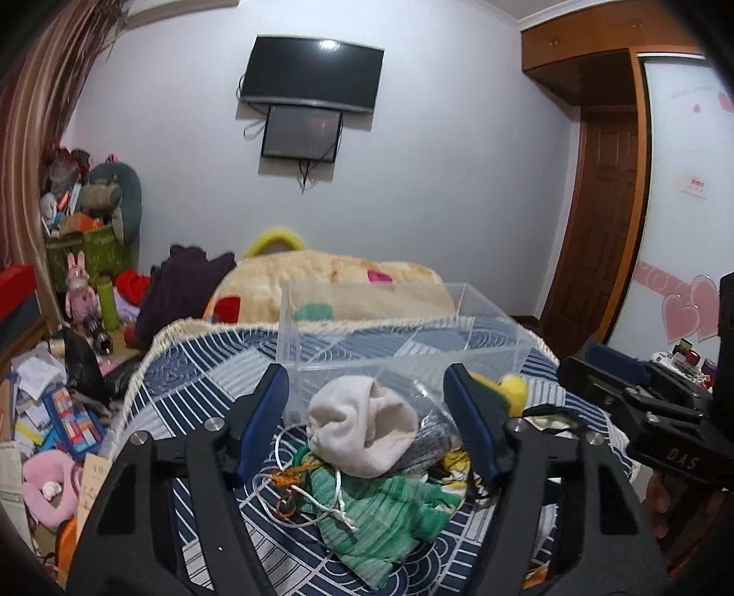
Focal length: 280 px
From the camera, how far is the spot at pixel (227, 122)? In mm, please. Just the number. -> 1182
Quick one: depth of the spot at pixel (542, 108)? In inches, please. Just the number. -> 59.7
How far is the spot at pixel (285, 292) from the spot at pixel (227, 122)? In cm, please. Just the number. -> 145.5
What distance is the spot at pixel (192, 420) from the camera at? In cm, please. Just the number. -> 21.0
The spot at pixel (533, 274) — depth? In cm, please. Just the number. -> 208.9
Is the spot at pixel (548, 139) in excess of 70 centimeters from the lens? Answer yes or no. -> yes
